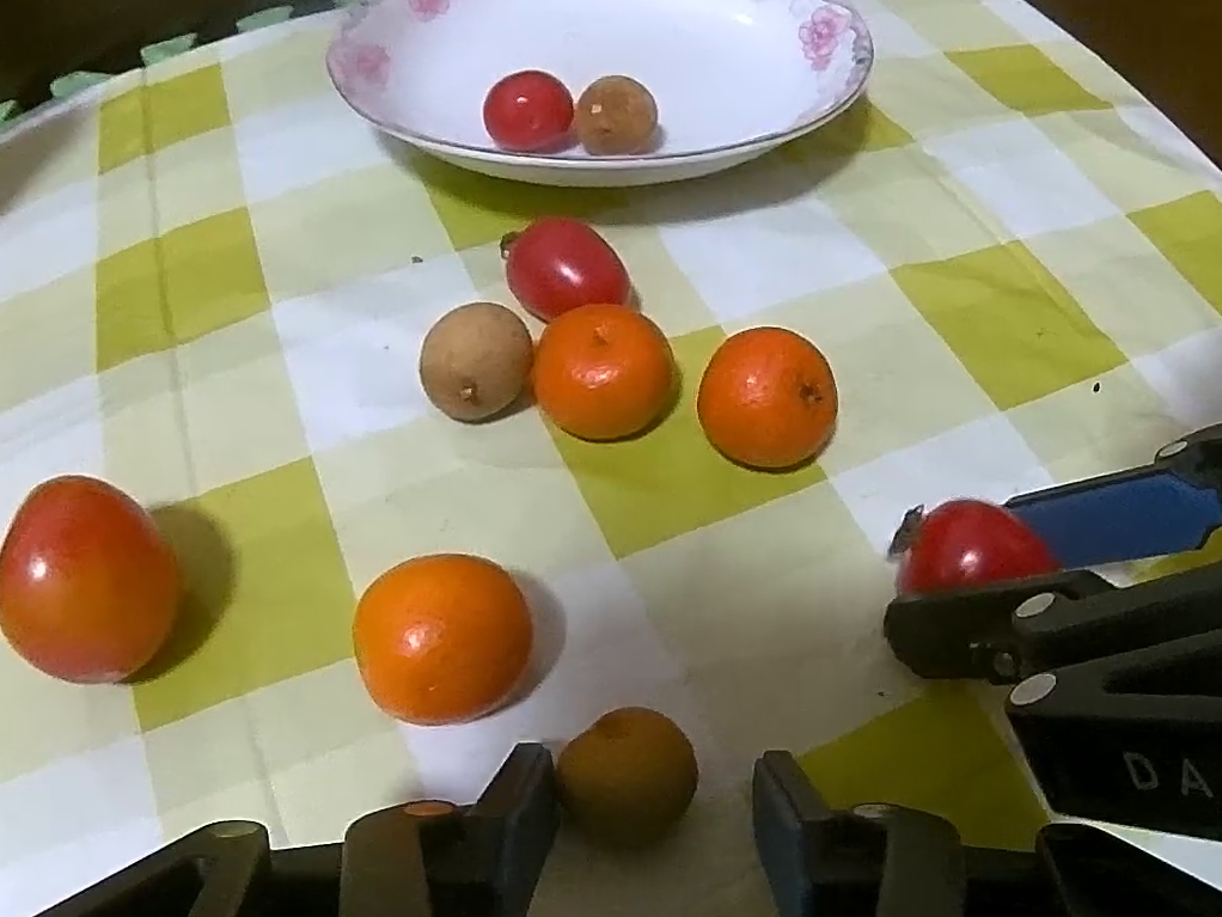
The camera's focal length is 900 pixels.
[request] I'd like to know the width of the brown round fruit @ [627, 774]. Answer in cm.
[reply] approximately 2.5 centimetres
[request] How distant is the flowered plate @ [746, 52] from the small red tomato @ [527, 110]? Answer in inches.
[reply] approximately 4.1 inches
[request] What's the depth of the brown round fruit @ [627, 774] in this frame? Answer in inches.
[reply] approximately 6.0 inches
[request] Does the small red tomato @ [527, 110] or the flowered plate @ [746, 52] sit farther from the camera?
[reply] the flowered plate
